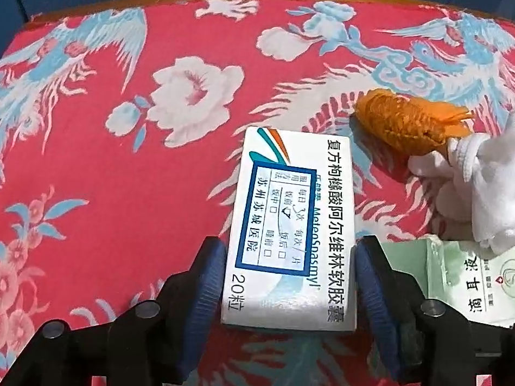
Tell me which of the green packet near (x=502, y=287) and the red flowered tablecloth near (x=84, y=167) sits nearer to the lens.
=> The green packet.
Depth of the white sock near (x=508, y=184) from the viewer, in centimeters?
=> 10.1 centimeters.
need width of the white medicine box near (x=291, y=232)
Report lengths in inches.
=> 1.8 inches.
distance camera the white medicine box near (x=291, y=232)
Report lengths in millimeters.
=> 117 millimeters.
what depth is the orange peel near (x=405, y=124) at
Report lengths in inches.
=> 5.8 inches.
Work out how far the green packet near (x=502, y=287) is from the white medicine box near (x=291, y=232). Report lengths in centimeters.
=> 9.1 centimeters.
